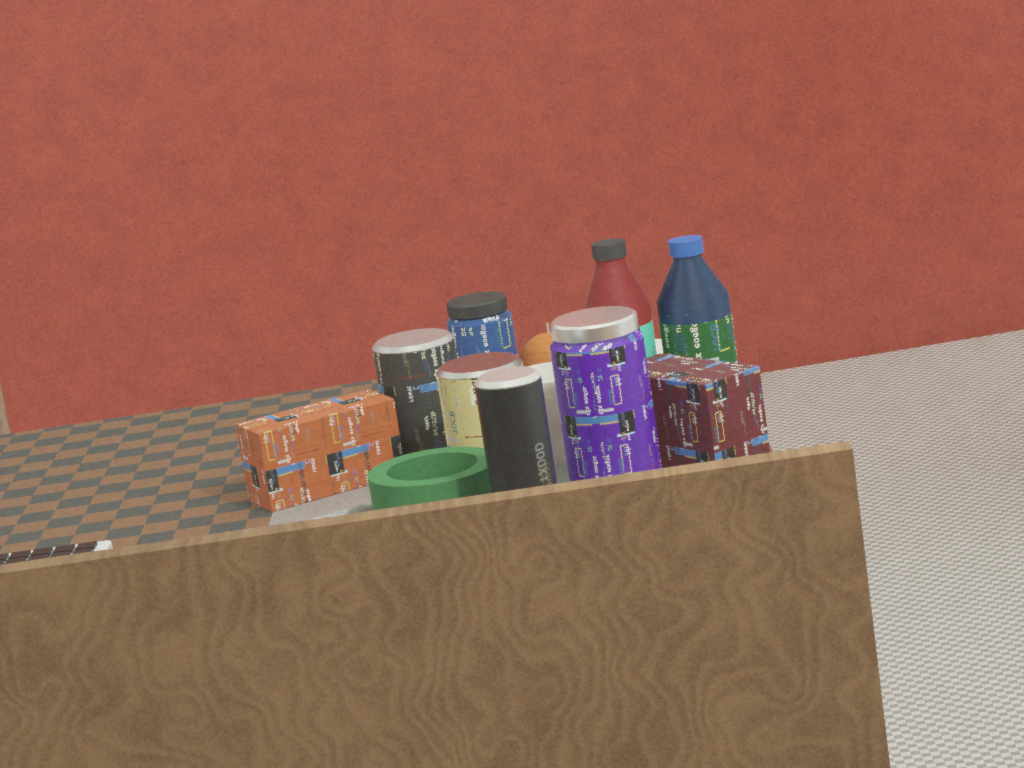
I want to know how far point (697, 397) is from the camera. Around 2.10 meters
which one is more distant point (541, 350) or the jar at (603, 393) Point (541, 350)
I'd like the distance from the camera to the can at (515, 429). Around 1.98 meters
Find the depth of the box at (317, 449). Around 2.21 meters
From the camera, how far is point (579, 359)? Around 2.05 meters
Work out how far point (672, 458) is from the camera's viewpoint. Around 2.15 meters
